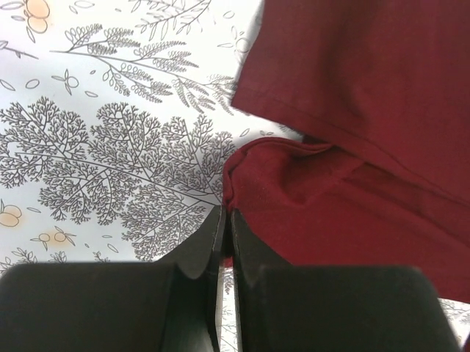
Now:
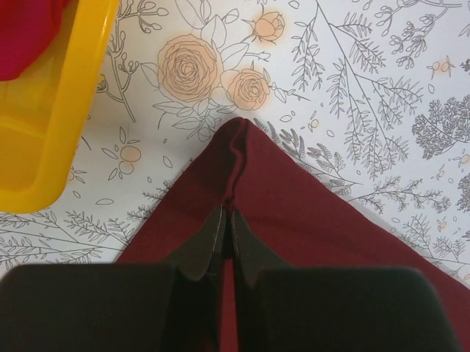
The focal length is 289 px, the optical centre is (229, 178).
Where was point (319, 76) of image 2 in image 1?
out of view
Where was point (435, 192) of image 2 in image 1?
out of view
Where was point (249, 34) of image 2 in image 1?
out of view
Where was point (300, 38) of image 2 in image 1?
out of view
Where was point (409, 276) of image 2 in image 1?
on the gripper
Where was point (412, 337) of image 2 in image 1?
on the gripper
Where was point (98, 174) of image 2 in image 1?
out of view
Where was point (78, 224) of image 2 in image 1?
out of view
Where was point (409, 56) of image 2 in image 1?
out of view
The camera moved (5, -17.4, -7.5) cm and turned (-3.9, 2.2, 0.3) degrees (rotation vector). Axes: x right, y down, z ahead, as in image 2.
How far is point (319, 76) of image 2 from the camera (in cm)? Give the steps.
In image 1: out of view, so can't triangulate
Depth ~ 19.7 cm
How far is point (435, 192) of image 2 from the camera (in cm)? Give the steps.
In image 1: out of view, so can't triangulate
Depth ~ 26.9 cm
